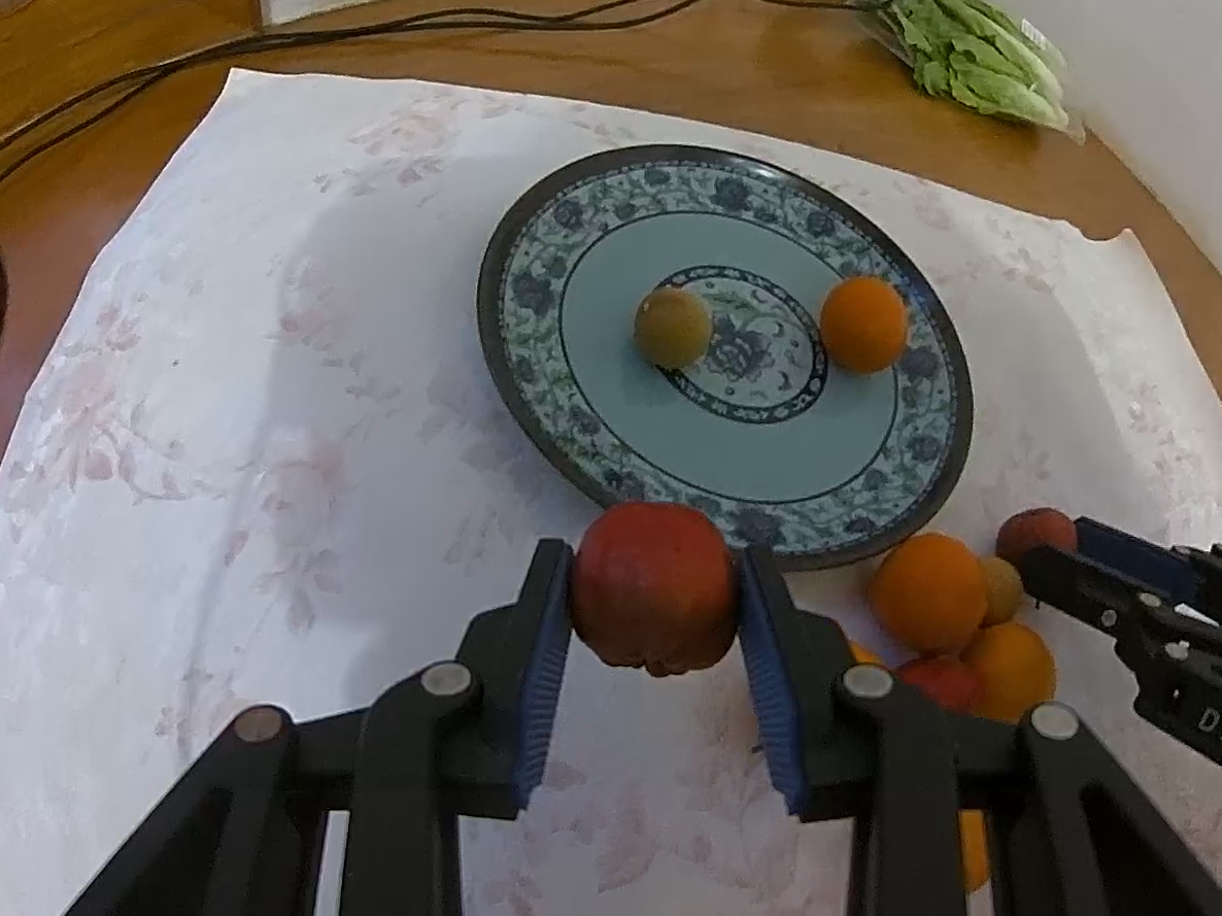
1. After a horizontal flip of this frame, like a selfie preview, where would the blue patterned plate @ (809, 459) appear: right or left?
left
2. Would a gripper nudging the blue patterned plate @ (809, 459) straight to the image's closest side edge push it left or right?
right
